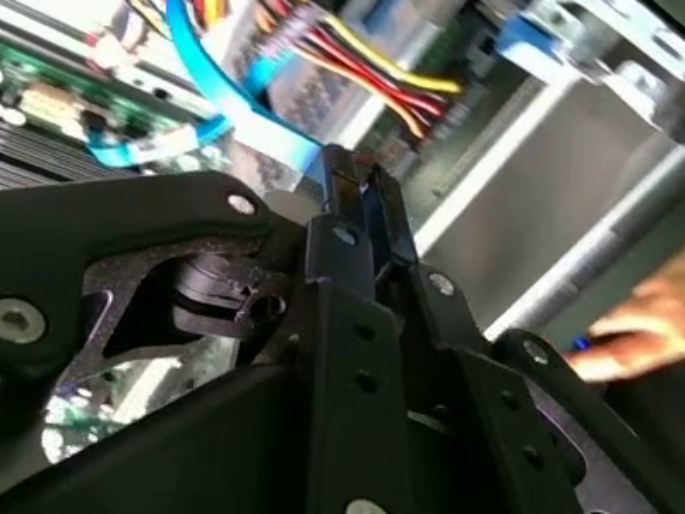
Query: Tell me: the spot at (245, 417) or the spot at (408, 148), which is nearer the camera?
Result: The spot at (245, 417).
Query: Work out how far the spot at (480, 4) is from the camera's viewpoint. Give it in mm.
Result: 171 mm.
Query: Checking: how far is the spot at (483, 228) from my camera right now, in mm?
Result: 280 mm.
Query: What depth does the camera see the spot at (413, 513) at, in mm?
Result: 70 mm.
